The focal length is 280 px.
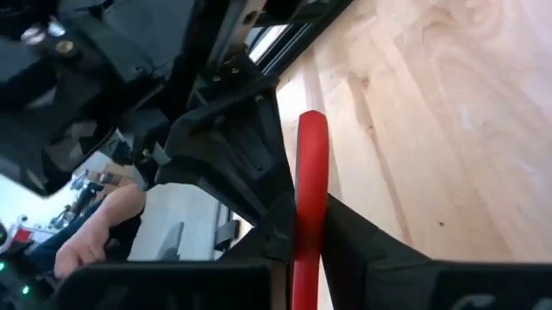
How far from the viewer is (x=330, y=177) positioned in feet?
0.880

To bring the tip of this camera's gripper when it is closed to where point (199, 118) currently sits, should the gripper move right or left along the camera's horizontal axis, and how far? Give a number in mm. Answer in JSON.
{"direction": "left", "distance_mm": 46}

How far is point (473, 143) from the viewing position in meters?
0.175

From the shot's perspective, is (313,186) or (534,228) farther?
(534,228)

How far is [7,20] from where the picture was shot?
12.4 cm

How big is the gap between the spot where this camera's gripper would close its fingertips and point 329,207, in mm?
22

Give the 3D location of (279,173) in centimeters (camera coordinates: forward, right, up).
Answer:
(15.0, 0.1, -0.9)

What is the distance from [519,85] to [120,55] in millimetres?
221

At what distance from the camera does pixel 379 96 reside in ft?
0.855

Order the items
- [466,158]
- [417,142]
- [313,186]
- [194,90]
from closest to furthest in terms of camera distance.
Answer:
[313,186] → [194,90] → [466,158] → [417,142]

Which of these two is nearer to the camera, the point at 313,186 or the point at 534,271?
the point at 534,271

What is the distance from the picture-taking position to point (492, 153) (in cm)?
16.5

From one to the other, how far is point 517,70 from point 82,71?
9.39 inches

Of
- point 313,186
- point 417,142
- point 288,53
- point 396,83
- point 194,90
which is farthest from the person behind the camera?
point 288,53

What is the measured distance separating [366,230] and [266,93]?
0.095 meters

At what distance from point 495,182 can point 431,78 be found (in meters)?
0.099

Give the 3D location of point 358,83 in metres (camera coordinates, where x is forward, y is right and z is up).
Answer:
(0.292, 0.085, 0.076)

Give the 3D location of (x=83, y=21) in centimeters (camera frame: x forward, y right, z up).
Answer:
(12.8, -9.0, 6.3)

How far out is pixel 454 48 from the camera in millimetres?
214

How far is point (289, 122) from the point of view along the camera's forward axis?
0.374 meters

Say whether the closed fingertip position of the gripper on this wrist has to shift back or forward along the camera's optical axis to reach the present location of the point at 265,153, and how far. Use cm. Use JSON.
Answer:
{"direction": "forward", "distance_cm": 3.9}

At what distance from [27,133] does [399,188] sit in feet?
0.696

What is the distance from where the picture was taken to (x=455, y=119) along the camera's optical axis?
191 millimetres

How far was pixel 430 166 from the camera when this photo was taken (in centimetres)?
19.2

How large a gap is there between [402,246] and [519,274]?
3.0 centimetres

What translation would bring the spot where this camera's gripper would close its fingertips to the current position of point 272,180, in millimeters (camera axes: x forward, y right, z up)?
(38, -13, 6)

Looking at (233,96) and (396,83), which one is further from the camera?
(396,83)
